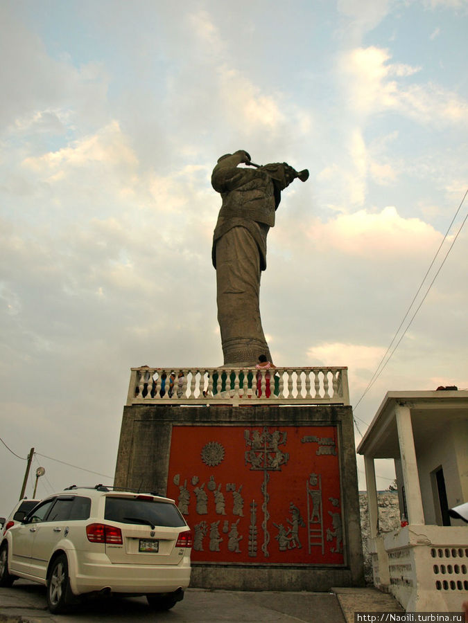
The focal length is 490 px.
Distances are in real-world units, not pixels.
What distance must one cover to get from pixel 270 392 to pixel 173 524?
5.33m

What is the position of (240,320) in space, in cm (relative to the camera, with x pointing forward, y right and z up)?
(1411, 20, -25)

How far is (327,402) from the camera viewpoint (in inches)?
420

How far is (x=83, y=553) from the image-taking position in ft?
17.2

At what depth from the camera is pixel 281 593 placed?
8430 millimetres

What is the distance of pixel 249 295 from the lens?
573 inches

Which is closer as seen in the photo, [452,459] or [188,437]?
[452,459]

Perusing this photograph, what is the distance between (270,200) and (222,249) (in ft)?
7.99

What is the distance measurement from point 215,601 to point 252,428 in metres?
3.70

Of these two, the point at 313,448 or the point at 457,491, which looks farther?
the point at 313,448

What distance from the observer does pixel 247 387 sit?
36.2 ft

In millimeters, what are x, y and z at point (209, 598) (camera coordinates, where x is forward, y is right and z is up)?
(7586, -389, -4476)

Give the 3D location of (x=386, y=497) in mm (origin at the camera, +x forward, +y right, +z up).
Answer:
(18609, 5828, -7113)

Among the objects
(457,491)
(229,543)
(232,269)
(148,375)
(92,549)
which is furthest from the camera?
(232,269)

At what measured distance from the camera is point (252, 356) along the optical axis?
13.4 metres

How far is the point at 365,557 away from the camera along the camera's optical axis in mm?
14602

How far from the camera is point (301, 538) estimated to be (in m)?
9.45

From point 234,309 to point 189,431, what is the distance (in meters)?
4.65

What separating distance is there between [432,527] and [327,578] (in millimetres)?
3779

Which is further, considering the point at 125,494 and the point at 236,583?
the point at 236,583

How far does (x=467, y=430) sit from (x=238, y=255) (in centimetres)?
871

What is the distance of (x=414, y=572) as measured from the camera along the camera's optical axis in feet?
19.7

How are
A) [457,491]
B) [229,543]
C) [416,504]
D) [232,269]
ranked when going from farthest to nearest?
[232,269] → [229,543] → [457,491] → [416,504]
